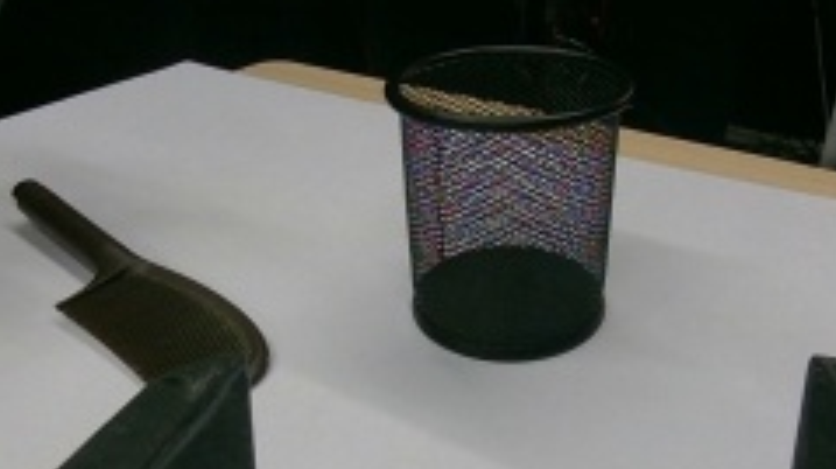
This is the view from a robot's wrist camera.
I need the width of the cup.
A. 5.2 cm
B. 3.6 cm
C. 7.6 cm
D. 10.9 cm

C. 7.6 cm

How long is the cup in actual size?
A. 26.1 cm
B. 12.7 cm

B. 12.7 cm

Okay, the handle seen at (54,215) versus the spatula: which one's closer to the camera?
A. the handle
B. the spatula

B. the spatula

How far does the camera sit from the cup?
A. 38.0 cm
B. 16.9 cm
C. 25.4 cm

C. 25.4 cm

